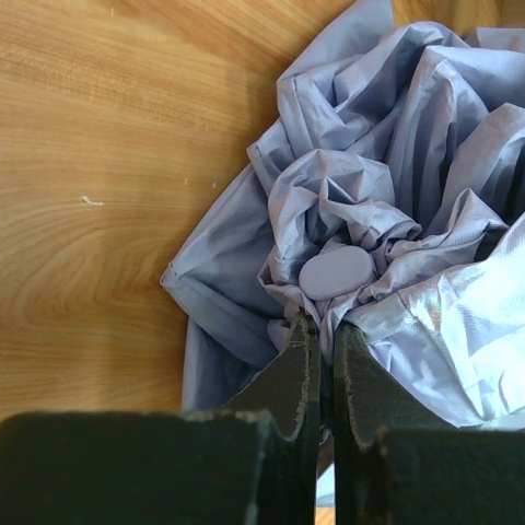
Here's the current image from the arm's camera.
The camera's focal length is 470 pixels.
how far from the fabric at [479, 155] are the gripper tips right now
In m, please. About 0.080 m
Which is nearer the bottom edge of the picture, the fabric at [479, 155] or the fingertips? The fingertips
